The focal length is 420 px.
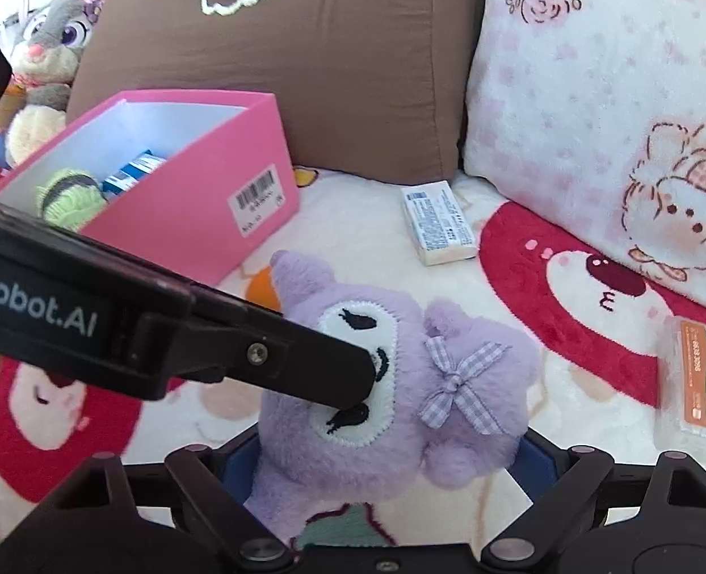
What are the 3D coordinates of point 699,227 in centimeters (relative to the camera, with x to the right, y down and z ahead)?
(23.8, -5.0, 22.0)

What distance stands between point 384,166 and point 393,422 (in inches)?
11.49

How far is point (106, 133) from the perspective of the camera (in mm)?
416

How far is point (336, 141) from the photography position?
1.186 ft

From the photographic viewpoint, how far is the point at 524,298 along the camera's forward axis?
0.874ft

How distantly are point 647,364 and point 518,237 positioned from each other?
0.136 m

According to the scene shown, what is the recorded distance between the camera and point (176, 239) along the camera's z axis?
0.855 feet

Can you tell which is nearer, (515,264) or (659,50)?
(659,50)

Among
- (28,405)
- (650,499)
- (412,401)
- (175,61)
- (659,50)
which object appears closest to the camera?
(650,499)

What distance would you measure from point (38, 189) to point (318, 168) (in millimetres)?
317

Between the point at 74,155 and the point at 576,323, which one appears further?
the point at 74,155

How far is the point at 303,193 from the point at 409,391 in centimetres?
29.4

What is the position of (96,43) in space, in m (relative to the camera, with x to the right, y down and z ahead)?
(-0.387, -0.374, 0.470)

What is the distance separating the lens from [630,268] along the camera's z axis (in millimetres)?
273

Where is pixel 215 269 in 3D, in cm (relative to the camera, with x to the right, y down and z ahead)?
(-10.1, -1.4, 30.1)

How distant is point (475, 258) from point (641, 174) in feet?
0.453

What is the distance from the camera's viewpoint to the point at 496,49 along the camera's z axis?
27.0 centimetres

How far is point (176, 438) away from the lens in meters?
0.227

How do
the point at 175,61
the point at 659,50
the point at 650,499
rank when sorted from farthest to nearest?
the point at 175,61 → the point at 659,50 → the point at 650,499

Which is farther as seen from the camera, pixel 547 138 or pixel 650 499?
pixel 547 138

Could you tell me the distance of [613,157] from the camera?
0.245m

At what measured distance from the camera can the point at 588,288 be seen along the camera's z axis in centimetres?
26.6

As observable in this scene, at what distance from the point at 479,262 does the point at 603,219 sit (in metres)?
0.102
